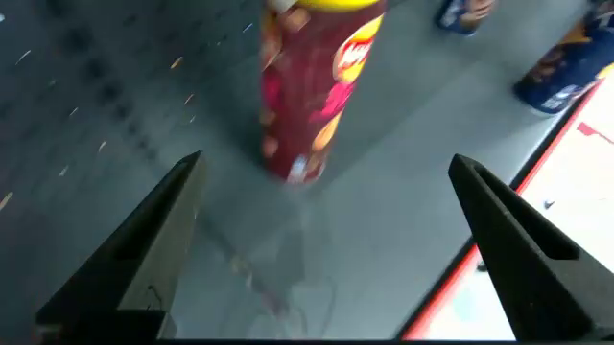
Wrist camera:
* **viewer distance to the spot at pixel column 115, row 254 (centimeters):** 8
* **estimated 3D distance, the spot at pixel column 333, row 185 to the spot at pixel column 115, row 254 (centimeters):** 26
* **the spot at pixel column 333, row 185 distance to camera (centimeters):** 33
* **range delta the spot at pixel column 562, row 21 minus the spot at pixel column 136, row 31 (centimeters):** 29
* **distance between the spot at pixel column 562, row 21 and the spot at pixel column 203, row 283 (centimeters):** 69
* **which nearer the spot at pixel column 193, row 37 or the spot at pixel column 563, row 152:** spot at pixel column 193, row 37
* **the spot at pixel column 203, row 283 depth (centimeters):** 27
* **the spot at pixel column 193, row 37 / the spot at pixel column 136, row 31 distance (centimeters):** 5
